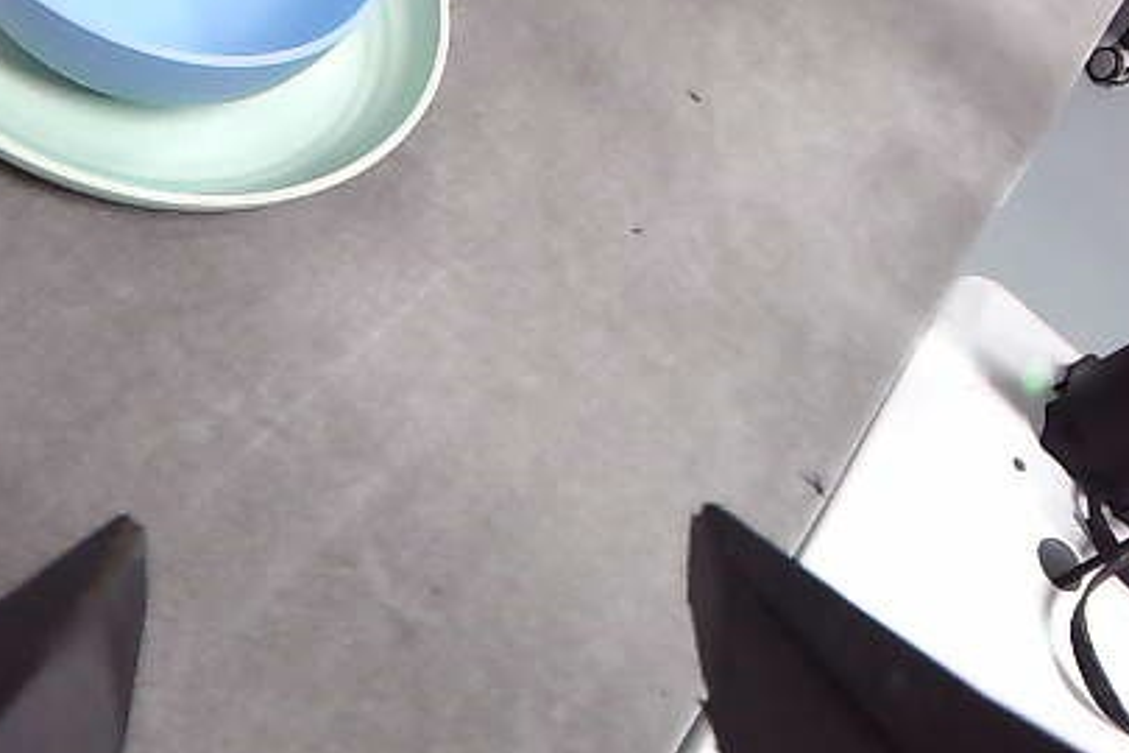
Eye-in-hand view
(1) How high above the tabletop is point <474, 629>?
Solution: roughly 0.000 metres
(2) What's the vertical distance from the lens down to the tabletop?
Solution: roughly 0.318 metres
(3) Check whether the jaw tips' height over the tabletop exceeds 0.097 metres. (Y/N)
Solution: Y
